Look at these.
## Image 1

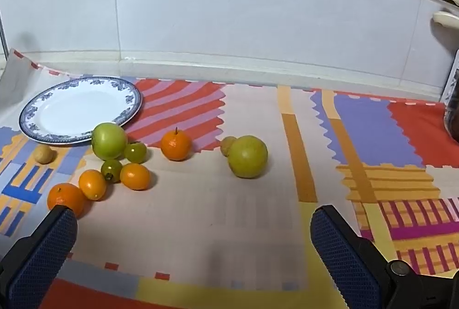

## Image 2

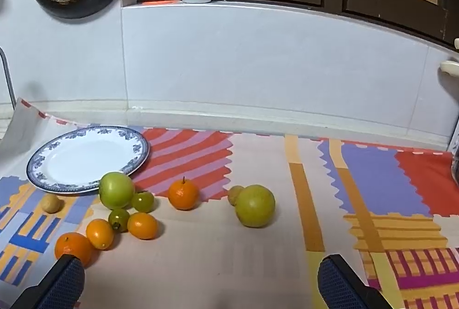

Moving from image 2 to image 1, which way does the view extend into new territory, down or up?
down
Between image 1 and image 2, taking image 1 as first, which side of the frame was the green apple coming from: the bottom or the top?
the top
